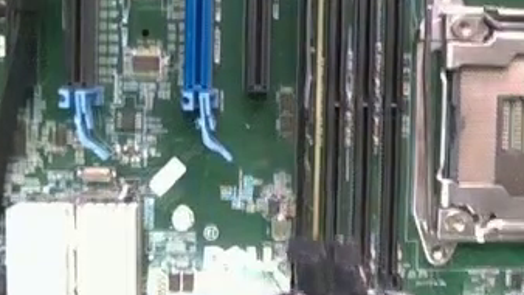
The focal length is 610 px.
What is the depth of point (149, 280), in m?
0.219
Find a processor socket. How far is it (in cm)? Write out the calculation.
Position in the image: (518, 90)
Edge pixels: (515, 241), (518, 9)
Size in pixels = √((518 - 515)² + (241 - 9)²) = 232 px
Physical size ≈ 8.4 cm
Distance from the camera = focal length · physical size / size in pixels = 610 · 8.4 / 232 = 22.1 cm
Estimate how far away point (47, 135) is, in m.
0.216
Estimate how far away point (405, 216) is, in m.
0.223
